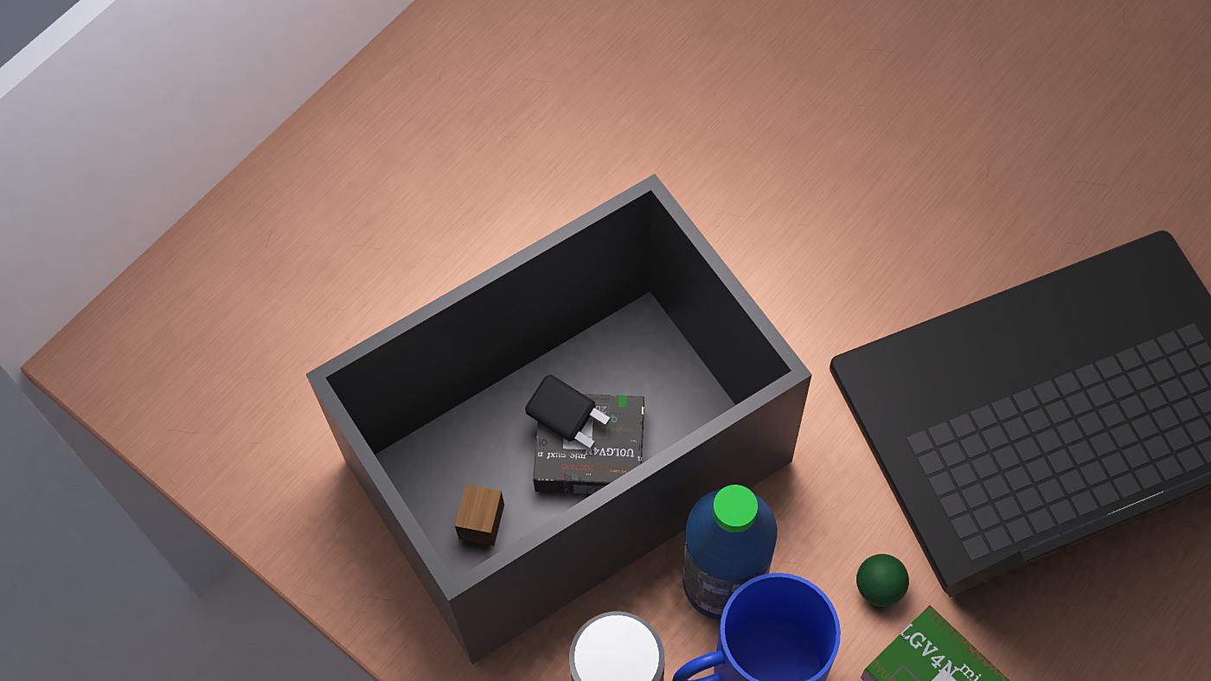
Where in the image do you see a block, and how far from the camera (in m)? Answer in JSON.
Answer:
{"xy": [479, 514], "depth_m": 1.255}

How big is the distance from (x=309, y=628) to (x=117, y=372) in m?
0.646

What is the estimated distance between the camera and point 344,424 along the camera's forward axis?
1.143 meters

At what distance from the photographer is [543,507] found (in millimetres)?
1290

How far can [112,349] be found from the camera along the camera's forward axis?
136.1 cm

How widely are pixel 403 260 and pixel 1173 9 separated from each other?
0.738 m

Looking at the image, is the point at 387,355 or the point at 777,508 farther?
the point at 777,508

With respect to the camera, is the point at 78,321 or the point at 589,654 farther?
the point at 78,321

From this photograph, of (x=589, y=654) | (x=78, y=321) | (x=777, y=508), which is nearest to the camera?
(x=589, y=654)

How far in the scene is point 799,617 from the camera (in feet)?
3.990

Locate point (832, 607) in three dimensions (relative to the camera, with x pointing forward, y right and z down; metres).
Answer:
(1.137, 0.159, 0.187)

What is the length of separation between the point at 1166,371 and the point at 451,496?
0.587 metres

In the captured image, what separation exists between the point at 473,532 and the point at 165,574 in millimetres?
821

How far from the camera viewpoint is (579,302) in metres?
1.307

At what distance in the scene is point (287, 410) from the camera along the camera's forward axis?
1334 millimetres

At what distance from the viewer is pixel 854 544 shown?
50.20 inches

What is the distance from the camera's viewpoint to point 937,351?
1332 mm

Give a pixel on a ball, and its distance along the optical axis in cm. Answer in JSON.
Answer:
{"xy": [882, 580], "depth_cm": 122.2}

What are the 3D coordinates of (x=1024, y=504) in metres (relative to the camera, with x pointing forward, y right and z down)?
(1.273, 0.328, 0.128)
